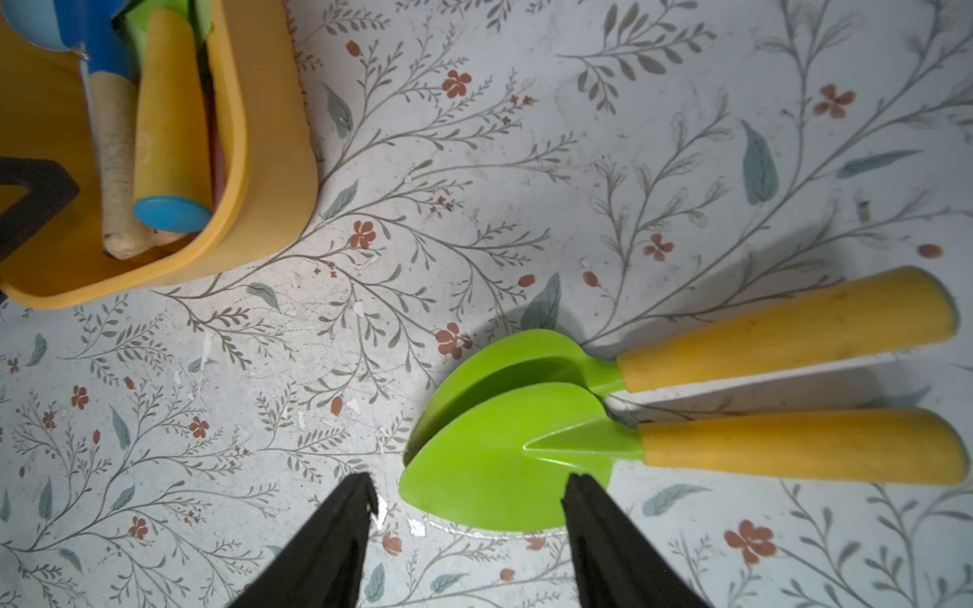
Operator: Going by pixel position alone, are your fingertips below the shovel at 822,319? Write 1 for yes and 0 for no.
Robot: 1
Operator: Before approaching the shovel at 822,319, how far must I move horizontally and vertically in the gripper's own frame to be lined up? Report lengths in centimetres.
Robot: 12.7 centimetres to the right, 2.6 centimetres up
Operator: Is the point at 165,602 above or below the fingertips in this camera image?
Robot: below
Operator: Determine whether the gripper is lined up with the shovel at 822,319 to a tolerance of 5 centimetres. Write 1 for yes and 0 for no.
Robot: 0
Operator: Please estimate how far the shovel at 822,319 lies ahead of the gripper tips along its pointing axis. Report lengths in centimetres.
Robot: about 4.6 centimetres
